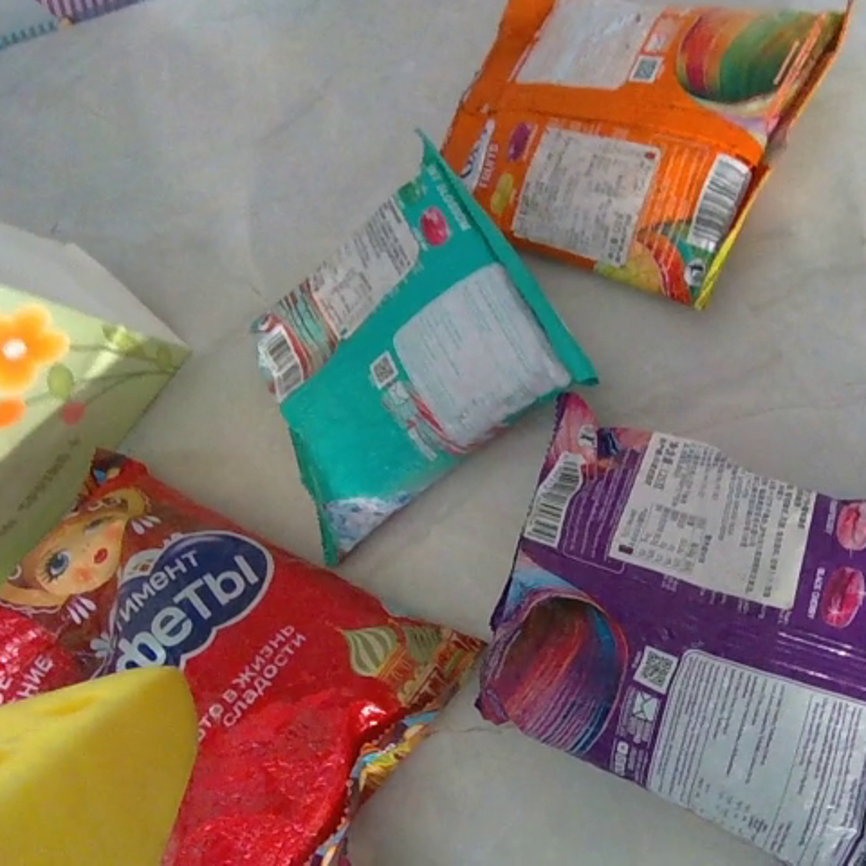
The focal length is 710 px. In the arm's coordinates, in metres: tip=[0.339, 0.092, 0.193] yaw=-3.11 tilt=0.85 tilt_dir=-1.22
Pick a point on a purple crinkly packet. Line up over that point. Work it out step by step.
Purple crinkly packet: pixel (709, 623)
Where the gripper would land: (698, 690)
Gap right in the picture ~ 0.005 m
Gap up in the picture ~ 0.020 m
Picture right, in the arm's axes = (cos(yaw), sin(yaw)) = (cos(-3.11), sin(-3.11)) = (-1.000, -0.032)
Picture up, in the arm's axes = (-sin(yaw), cos(yaw)) = (0.032, -1.000)
Move = gap right * picture right + gap up * picture up = 0.005 * (-1.000, -0.032) + 0.020 * (0.032, -1.000) = (-0.004, -0.020) m
New position = tip + move = (0.339, 0.092) + (-0.004, -0.020) = (0.335, 0.072) m
Distance to move = sqrt((-0.004)**2 + (-0.020)**2) = 0.02040 m
Lined up before the move (within 0.02 m)? 0.02040 >= 0.02, so no
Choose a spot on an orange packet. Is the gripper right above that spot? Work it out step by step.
Orange packet: pixel (617, 127)
Where the gripper would land: (698, 690)
Gap right in the picture ~ -0.013 m
Gap up in the picture ~ 0.219 m
Picture right, in the arm's axes = (cos(yaw), sin(yaw)) = (cos(-3.11), sin(-3.11)) = (-1.000, -0.032)
Picture up, in the arm's axes = (-sin(yaw), cos(yaw)) = (0.032, -1.000)
Move = gap right * picture right + gap up * picture up = -0.013 * (-1.000, -0.032) + 0.219 * (0.032, -1.000) = (0.020, -0.219) m
New position = tip + move = (0.339, 0.092) + (0.020, -0.219) = (0.359, -0.127) m
Distance to move = sqrt(0.020**2 + (-0.219)**2) = 0.220 m
Lined up (within 0.02 m)? 0.220 >= 0.02, so no
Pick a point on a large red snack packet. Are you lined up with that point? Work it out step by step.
Large red snack packet: pixel (316, 686)
Where the gripper would land: (698, 690)
Gap right in the picture ~ -0.139 m
Gap up in the picture ~ 0.002 m
Picture right, in the arm's axes = (cos(yaw), sin(yaw)) = (cos(-3.11), sin(-3.11)) = (-1.000, -0.032)
Picture up, in the arm's axes = (-sin(yaw), cos(yaw)) = (0.032, -1.000)
Move = gap right * picture right + gap up * picture up = -0.139 * (-1.000, -0.032) + 0.002 * (0.032, -1.000) = (0.139, 0.002) m
New position = tip + move = (0.339, 0.092) + (0.139, 0.002) = (0.478, 0.094) m
Distance to move = sqrt(0.139**2 + 0.002**2) = 0.139 m
Lined up (within 0.02 m)? 0.139 >= 0.02, so no
